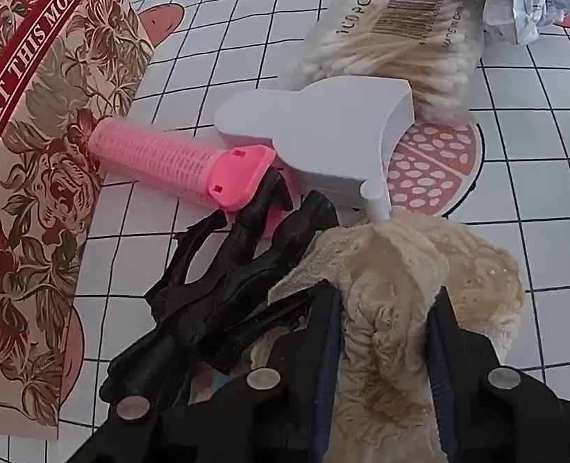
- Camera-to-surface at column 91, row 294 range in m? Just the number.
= 0.182
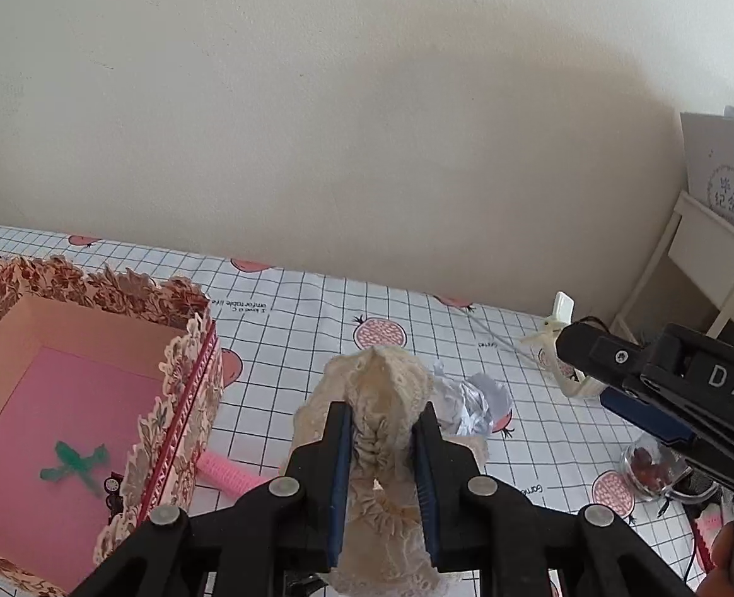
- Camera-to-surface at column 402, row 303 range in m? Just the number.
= 0.514
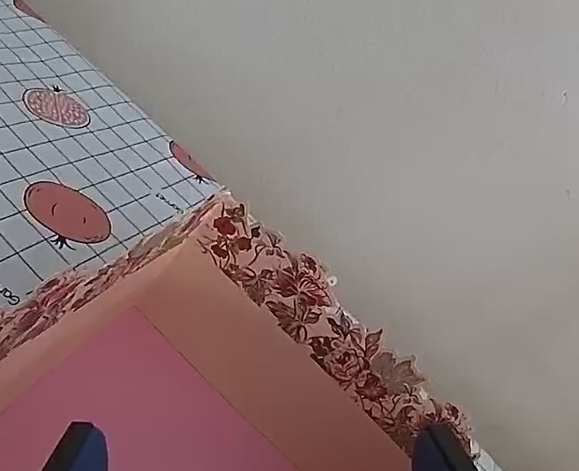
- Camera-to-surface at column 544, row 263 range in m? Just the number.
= 0.553
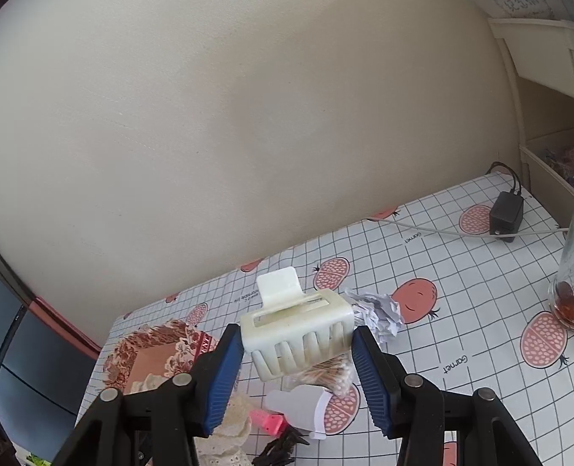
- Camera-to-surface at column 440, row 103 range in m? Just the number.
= 0.366
